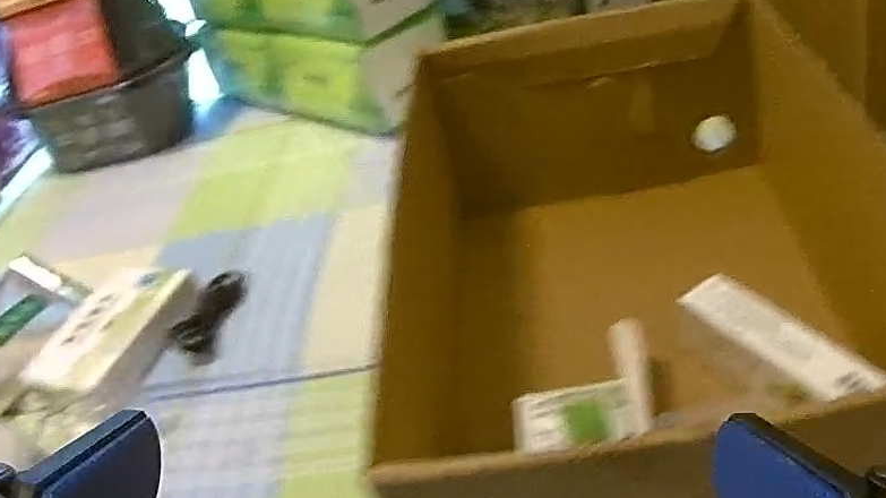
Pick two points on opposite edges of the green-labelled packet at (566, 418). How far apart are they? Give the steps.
Real span ≈ 5.5 cm
Endpoints: (513, 428), (632, 408)
Apparent span = √((632 − 513)² + (428 − 408)²) = 121 px
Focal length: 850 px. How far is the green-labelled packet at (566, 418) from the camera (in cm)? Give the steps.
Distance from the camera = focal length × real span ÷ apparent span = 850 × 5.5 ÷ 121 = 38.6 cm
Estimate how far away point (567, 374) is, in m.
0.448
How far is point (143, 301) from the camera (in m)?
0.551
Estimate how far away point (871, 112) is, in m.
0.918
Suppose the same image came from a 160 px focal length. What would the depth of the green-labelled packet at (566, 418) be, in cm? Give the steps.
Distance from the camera = focal length × real span ÷ apparent span = 160 × 5.5 ÷ 121 = 7.3 cm
